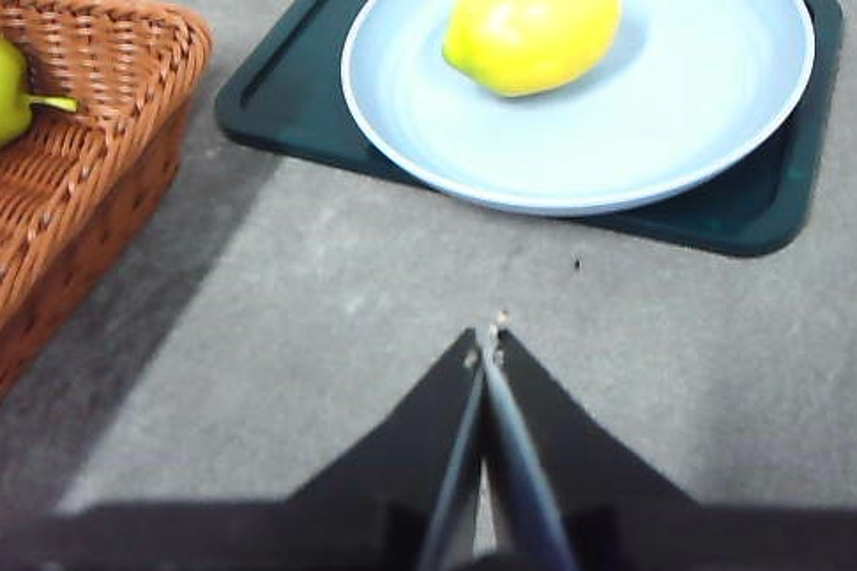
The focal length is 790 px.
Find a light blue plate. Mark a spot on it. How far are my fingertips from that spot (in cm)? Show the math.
Where the fingertips would meet: pixel (492, 387), depth ≈ 12.3 cm
Light blue plate: pixel (702, 75), depth ≈ 34.3 cm
Ahead = object depth - fingertip depth = 34.3 - 12.3 = 22.0 cm
Right of the fingertips ≈ 9.2 cm
Down from the fingertips ≈ -8.2 cm
Total distance = sqrt(ahead^2 + right^2 + down^2) = sqrt(22.0^2 + 9.2^2 + (-8.2)^2) = 25.2 cm
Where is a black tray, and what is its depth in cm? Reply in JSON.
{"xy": [281, 105], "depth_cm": 36.9}
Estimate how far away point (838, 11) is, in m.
0.368
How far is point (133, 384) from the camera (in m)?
0.288
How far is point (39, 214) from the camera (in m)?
0.255
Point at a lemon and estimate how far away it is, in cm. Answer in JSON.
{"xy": [536, 20], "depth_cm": 31.0}
